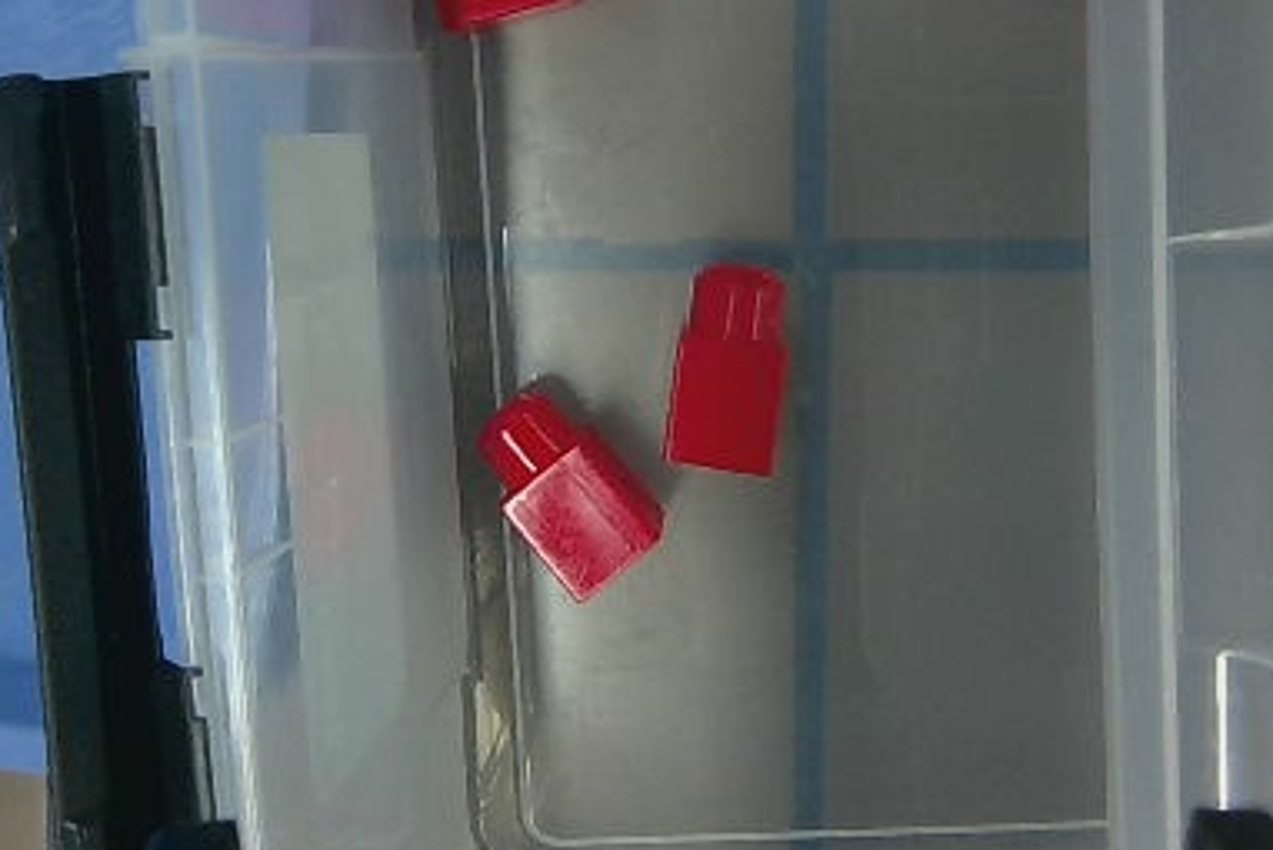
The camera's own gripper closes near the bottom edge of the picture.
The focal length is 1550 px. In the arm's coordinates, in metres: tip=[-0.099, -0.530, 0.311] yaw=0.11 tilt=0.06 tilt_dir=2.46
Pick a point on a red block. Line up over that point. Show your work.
Red block: pixel (581, 505)
Spot straight below the gripper: (681, 430)
Error right in the picture ≈ -0.028 m
Error up in the picture ≈ -0.021 m
Picture right, in the arm's axes = (cos(yaw), sin(yaw)) = (cos(0.11), sin(0.11)) = (0.994, 0.110)
Picture up, in the arm's axes = (-sin(yaw), cos(yaw)) = (-0.110, 0.994)
Move = error right × picture right + error up × picture up = -0.028 × (0.994, 0.110) + (-0.021) × (-0.110, 0.994) = (-0.026, -0.024) m
Target = tip + move = (-0.099, -0.530) + (-0.026, -0.024) = (-0.125, -0.554) m
Distance to move = √((-0.026)² + (-0.024)²) = 0.035 m
Lined up before the move (within 0.02 m)? 0.035 ≥ 0.02, so no
